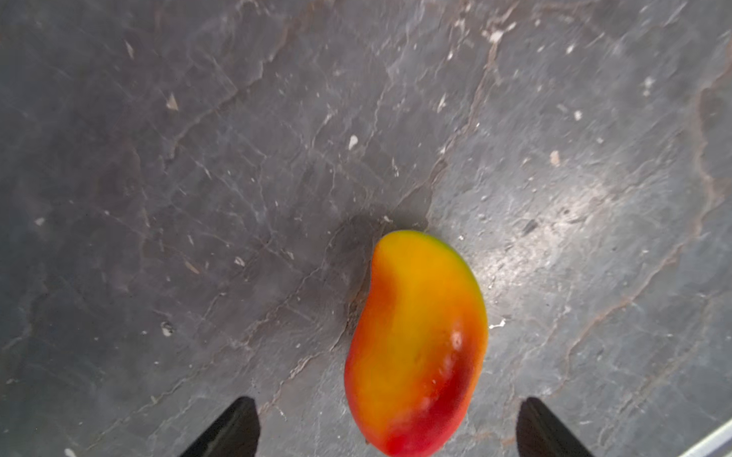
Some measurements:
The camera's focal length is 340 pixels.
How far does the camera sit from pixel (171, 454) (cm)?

The camera is 16.9 centimetres from pixel (171, 454).

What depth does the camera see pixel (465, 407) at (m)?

It's about 0.123 metres away.

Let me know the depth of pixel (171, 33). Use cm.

Roughly 13.9 centimetres from the viewpoint.

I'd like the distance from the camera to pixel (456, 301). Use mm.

Depth: 116 millimetres.

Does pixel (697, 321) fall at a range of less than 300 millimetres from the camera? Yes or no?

yes

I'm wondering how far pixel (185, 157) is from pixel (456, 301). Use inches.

Approximately 4.9 inches.

